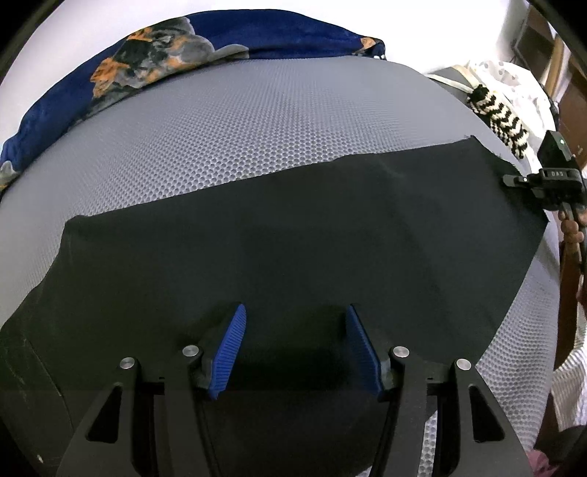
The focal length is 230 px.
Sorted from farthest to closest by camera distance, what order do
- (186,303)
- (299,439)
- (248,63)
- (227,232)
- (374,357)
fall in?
(248,63) → (227,232) → (186,303) → (299,439) → (374,357)

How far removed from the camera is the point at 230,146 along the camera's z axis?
197mm

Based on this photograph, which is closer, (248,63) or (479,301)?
(479,301)

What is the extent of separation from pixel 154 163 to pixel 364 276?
0.215m

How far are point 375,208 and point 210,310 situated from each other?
0.452 ft

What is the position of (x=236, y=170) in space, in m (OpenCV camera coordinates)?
(-0.050, -0.068, 0.184)

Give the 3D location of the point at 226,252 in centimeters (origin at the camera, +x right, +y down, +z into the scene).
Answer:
(-4.4, 0.3, 14.2)

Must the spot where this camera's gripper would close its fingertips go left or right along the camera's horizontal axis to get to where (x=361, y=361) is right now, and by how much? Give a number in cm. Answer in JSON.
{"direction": "right", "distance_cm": 2.8}

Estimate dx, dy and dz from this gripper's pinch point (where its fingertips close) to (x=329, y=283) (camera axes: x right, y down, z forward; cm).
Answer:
(2.1, -1.3, 0.6)

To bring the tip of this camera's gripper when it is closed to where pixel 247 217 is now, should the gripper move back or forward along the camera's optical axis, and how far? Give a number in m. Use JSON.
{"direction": "forward", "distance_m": 0.025}

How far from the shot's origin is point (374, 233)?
0.155 meters

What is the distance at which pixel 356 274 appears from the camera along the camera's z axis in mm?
140

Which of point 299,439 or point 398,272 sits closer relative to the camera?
point 299,439

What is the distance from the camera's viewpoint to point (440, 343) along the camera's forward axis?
0.120 meters

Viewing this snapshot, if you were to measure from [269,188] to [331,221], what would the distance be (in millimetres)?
54

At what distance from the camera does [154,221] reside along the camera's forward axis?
0.488 ft

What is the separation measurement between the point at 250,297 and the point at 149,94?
35.9 centimetres

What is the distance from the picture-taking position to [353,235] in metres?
0.153

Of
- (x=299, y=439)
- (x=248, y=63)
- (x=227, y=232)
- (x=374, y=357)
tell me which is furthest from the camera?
(x=248, y=63)

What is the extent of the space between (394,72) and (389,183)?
41.2 centimetres

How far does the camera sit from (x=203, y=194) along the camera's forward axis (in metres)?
0.164

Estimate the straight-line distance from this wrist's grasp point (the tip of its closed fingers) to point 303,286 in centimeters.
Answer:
1.4

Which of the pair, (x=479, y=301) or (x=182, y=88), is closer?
(x=479, y=301)

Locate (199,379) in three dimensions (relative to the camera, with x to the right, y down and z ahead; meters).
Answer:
(-0.032, 0.045, 0.062)

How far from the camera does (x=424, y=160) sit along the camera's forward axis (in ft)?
0.681

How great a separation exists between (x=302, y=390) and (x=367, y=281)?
0.077 m

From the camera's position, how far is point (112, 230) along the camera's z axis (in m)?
0.142
